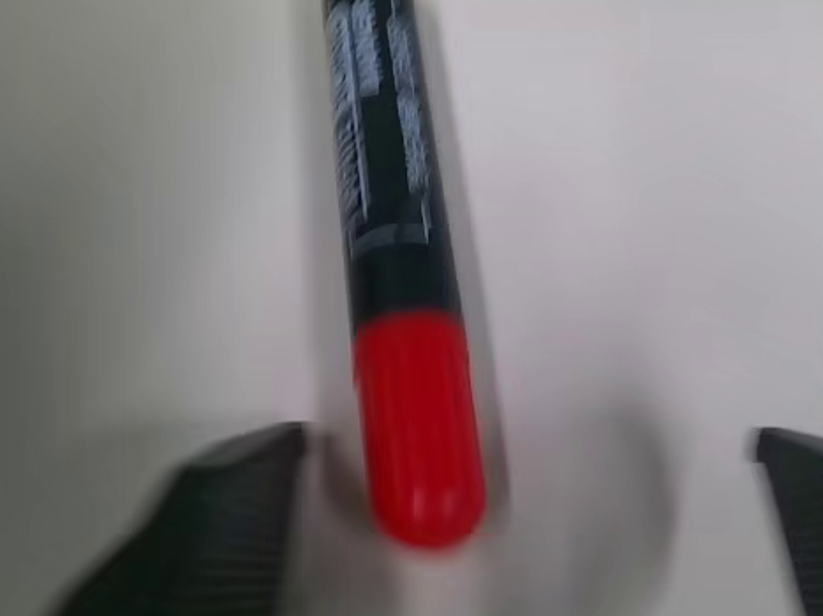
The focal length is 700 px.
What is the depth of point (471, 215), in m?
0.129
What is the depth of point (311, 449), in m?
0.110
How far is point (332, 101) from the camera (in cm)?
12.3
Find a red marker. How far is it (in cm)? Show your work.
Position in the image: (409, 340)
Endpoints: (348, 264), (450, 250)
Size in pixels = √((450 - 348)² + (264 - 250)²) = 103 px
True size ≈ 1.6 cm
Distance from the camera = focal length × true size / size in pixels = 700 × 1.6 / 103 = 10.9 cm
